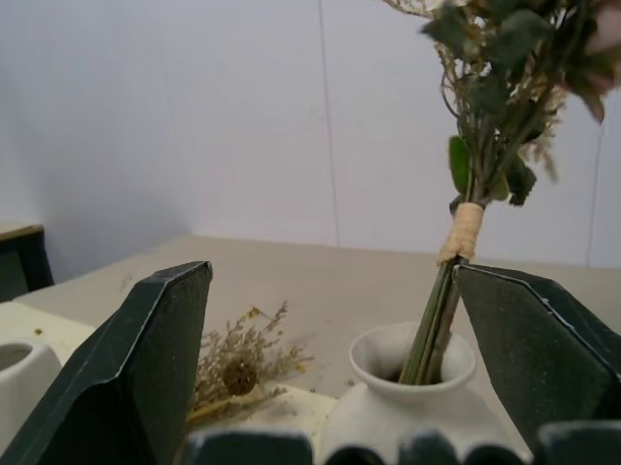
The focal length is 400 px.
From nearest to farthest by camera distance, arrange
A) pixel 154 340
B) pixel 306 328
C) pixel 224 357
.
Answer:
1. pixel 154 340
2. pixel 224 357
3. pixel 306 328

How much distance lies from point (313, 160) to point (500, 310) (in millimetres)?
680

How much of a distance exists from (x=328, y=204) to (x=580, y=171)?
1.289 feet

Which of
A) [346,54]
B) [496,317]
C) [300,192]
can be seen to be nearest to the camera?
[496,317]

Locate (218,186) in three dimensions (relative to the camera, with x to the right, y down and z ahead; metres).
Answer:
(-0.199, -0.100, 0.870)

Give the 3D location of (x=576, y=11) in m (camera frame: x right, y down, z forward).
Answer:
(0.085, -0.071, 0.129)

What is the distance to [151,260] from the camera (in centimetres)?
78.9

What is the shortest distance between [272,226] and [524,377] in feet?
2.508

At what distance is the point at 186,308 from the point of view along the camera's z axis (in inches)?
3.29

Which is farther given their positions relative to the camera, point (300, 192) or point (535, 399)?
point (300, 192)

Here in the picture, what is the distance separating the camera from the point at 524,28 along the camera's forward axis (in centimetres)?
12.8

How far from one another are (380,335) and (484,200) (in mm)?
76

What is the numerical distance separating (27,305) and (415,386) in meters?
0.679

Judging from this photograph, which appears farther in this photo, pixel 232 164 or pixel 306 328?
pixel 232 164

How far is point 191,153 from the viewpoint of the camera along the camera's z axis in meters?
0.881

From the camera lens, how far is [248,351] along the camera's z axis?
34.9cm

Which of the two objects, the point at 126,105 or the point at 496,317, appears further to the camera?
the point at 126,105

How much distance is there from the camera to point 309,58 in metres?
0.697

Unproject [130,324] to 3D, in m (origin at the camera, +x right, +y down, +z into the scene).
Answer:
(-0.029, 0.015, 0.065)

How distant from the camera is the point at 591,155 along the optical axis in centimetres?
52.9

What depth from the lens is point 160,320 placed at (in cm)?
6.9

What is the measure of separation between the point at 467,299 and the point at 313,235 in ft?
2.262

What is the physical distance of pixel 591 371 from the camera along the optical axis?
6.1 centimetres
